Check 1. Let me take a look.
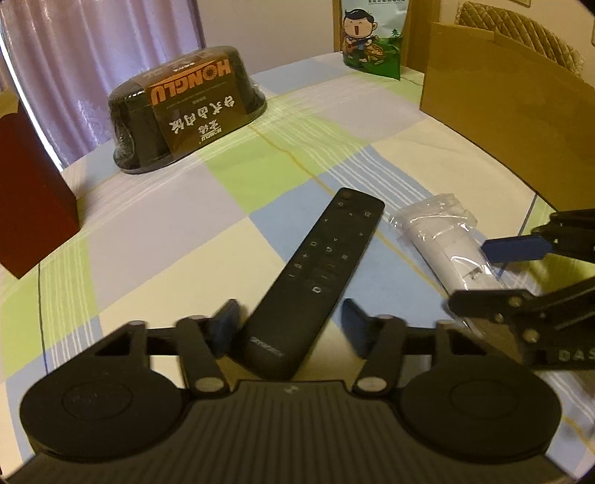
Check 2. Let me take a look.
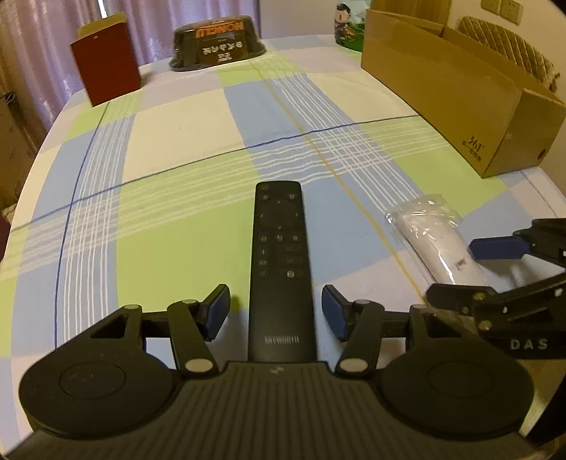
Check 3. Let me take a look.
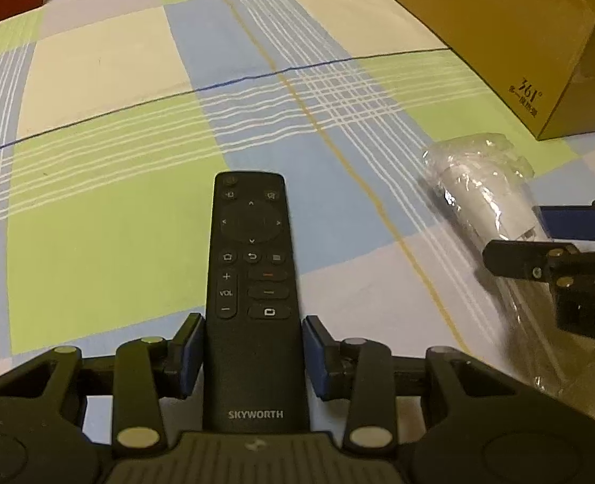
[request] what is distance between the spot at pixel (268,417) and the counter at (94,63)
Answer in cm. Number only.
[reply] 32.3
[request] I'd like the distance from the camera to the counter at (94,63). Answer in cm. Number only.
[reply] 29.4
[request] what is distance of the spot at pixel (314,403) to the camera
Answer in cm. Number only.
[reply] 16.3
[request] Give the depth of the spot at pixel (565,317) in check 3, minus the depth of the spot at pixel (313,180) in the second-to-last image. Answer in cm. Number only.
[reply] -12.2
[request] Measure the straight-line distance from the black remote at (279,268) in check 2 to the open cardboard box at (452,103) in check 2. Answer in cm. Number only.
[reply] 30.6
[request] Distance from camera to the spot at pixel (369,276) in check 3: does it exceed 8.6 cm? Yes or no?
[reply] Yes
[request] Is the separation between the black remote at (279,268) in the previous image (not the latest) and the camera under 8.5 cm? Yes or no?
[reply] No
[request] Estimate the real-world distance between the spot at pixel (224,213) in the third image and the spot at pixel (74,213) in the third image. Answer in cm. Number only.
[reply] 9.8
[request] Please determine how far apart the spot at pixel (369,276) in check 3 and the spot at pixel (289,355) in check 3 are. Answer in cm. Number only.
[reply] 7.6
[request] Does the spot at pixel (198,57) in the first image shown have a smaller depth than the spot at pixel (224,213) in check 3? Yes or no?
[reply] No
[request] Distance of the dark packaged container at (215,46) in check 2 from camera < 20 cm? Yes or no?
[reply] No
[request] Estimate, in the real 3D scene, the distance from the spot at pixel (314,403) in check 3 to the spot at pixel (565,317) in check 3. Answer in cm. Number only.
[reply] 11.0
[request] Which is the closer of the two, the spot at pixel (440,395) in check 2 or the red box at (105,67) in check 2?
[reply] spot at pixel (440,395) in check 2
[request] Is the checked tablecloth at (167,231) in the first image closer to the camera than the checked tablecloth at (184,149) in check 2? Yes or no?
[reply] Yes
